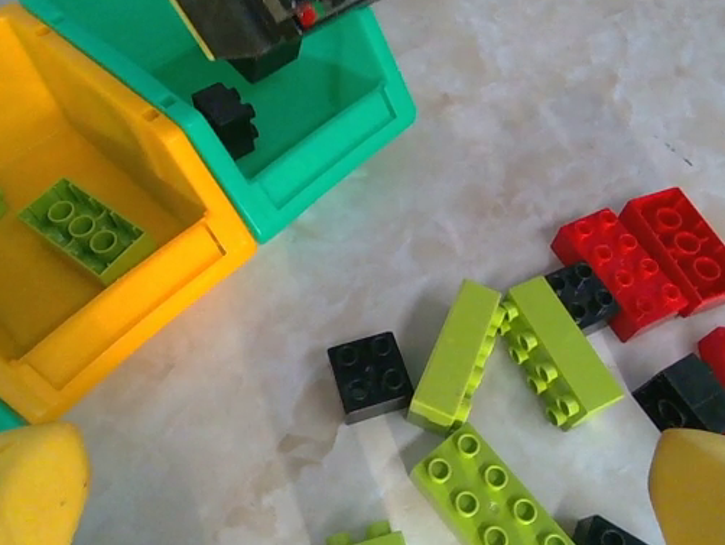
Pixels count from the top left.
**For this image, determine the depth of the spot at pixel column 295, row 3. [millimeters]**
Its depth is about 179 mm.

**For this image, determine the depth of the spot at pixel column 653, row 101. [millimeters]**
Its depth is about 368 mm.

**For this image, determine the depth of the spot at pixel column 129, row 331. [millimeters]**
Its depth is about 244 mm.

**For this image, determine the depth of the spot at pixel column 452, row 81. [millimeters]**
Its depth is about 375 mm.

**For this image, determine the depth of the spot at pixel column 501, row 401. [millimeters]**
Its depth is about 269 mm.

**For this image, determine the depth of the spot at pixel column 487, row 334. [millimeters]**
Its depth is about 253 mm.

